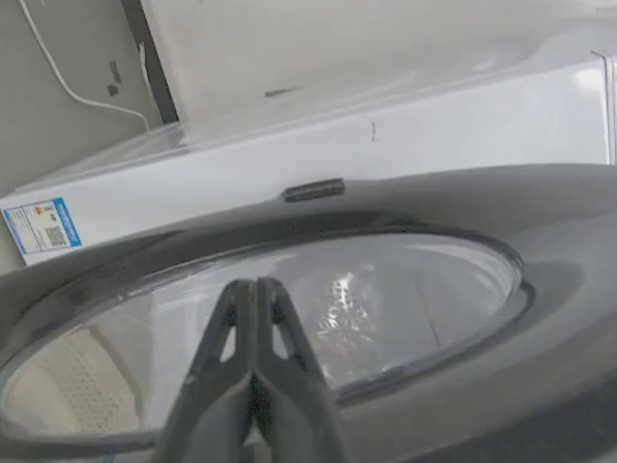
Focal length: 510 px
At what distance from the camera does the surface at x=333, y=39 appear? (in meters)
1.043

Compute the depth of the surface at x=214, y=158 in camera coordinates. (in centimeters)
63.5

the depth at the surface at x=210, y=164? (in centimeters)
63.7

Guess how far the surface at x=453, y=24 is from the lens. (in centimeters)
98.7

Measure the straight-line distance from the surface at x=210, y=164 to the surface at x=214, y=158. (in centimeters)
0.9

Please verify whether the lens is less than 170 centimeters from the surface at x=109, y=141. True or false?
True

